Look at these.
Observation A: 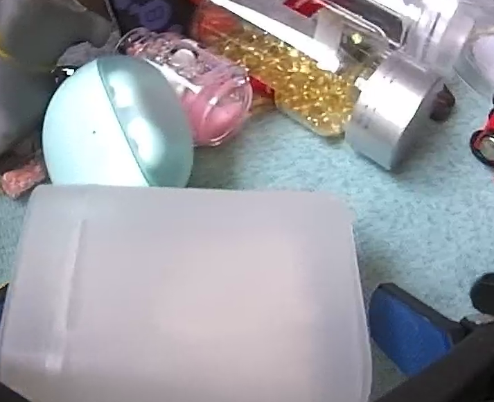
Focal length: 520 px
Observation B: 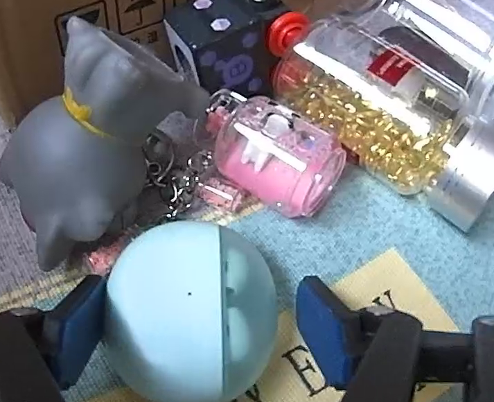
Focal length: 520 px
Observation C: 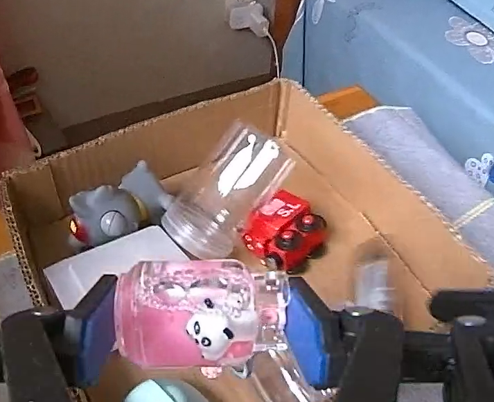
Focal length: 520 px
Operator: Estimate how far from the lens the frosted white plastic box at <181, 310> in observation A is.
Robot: Approximately 0.111 meters
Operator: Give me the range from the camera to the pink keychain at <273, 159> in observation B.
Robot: Approximately 0.172 meters
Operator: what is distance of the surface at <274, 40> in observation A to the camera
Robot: Approximately 0.183 meters
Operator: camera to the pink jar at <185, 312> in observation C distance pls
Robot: Approximately 0.131 meters
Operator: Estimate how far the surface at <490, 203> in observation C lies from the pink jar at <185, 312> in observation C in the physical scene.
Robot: Approximately 0.404 meters
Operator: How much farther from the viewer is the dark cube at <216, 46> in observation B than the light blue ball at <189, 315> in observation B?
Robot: Approximately 0.051 meters
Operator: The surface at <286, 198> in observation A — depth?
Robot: Approximately 0.131 meters
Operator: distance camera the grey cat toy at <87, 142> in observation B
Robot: Approximately 0.150 meters
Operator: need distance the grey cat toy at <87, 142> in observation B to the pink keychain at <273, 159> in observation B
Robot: Approximately 0.061 meters
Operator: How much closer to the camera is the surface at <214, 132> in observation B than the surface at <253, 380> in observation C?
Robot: 0.126 meters
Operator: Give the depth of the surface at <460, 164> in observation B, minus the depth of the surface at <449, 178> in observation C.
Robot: -0.301 meters
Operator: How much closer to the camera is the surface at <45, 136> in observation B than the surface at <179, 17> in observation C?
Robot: 1.027 meters
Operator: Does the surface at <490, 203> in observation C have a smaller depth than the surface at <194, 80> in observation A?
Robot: No
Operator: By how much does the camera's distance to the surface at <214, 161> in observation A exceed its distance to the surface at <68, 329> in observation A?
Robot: Approximately 0.084 meters
